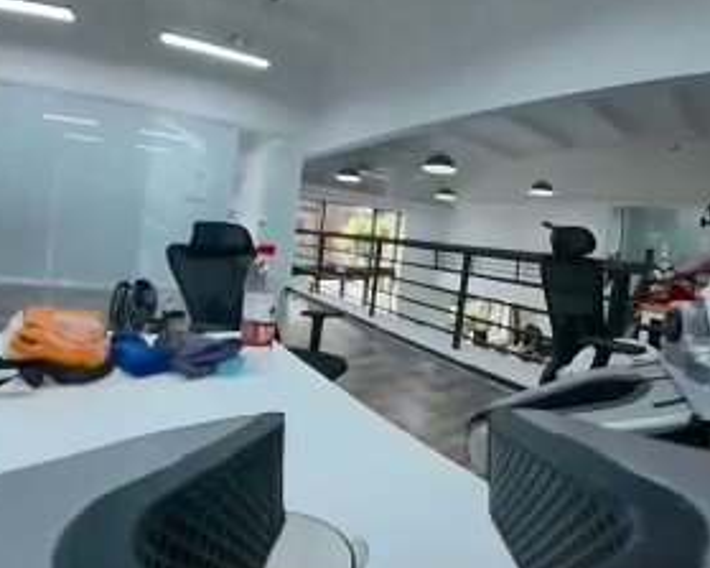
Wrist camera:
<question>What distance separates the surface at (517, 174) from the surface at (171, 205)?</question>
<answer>About 484.8 cm.</answer>
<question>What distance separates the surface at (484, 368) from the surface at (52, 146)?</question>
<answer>About 532.0 cm.</answer>
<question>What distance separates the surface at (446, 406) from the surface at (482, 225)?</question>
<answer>About 340.4 cm.</answer>
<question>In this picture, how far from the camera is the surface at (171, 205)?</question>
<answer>About 483.5 cm from the camera.</answer>
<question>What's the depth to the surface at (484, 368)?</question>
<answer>299.5 cm.</answer>
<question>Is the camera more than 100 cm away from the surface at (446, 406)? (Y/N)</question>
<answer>Y</answer>
